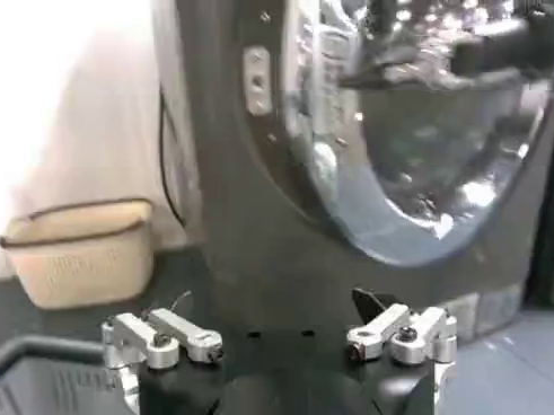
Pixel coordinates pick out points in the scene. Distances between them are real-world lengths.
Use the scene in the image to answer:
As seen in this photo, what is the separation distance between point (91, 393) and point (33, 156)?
0.990 metres

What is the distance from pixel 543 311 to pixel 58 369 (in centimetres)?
101.8

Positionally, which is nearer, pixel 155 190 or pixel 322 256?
pixel 322 256

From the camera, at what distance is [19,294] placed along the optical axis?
1143mm

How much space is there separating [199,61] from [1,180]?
1084 mm

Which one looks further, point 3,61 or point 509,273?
point 3,61

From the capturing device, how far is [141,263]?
3.489 feet

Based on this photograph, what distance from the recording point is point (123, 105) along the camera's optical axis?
1279 millimetres

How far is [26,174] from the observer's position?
1.218 meters

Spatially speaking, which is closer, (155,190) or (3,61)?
(3,61)

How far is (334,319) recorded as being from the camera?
2.166ft

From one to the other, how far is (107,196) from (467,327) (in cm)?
119.9

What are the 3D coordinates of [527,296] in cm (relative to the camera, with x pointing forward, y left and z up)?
(94.3, -61.9, -21.9)

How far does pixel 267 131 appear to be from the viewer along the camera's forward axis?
0.510 metres

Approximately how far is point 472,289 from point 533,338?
0.659ft

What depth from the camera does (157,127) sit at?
133.5 cm

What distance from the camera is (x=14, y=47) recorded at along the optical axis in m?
1.107

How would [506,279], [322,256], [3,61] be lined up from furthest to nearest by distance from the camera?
[3,61] > [506,279] > [322,256]

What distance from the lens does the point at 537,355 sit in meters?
0.766

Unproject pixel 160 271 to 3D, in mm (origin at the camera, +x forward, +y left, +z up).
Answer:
(1213, 386, -211)

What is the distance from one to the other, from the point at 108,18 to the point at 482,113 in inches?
44.63

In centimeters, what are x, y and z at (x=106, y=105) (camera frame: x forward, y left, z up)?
(125.9, 58.9, 35.2)

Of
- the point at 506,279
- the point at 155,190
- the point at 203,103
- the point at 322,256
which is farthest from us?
the point at 155,190
